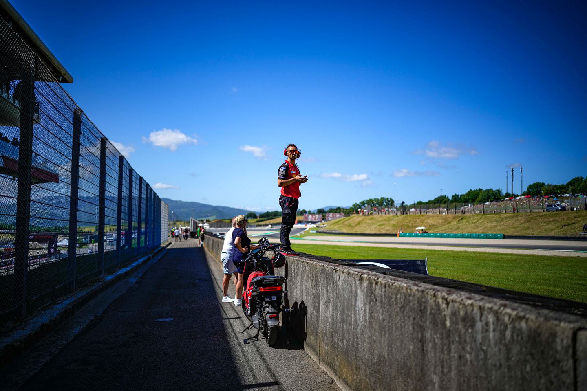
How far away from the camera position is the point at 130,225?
52.1ft

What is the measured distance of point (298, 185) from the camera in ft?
24.2

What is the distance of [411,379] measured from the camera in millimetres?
2844

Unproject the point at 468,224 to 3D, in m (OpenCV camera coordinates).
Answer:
(26.15, 4.29, 63.38)

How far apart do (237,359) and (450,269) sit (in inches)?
464

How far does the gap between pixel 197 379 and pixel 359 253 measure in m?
19.0

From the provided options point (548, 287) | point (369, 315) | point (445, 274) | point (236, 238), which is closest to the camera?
point (369, 315)

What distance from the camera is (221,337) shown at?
19.4ft

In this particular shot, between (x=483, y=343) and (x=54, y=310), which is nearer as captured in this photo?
(x=483, y=343)

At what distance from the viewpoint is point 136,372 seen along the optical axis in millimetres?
4398

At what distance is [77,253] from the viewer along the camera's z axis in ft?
27.4

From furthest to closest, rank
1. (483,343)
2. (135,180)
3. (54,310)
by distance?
(135,180) > (54,310) > (483,343)

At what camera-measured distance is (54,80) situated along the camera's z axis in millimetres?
6816

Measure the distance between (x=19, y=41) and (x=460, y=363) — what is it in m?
6.16

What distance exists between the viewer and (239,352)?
5227 mm

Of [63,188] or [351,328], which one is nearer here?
[351,328]

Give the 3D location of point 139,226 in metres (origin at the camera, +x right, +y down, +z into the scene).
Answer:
(-6.83, 1.36, 18.78)

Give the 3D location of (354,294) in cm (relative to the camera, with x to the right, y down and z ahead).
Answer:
(56, 91, 391)

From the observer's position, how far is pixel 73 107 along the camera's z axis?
8211 millimetres

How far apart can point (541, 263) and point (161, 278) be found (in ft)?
48.7

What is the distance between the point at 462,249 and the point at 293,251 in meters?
22.2

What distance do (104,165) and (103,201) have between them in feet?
3.20

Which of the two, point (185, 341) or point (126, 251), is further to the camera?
point (126, 251)
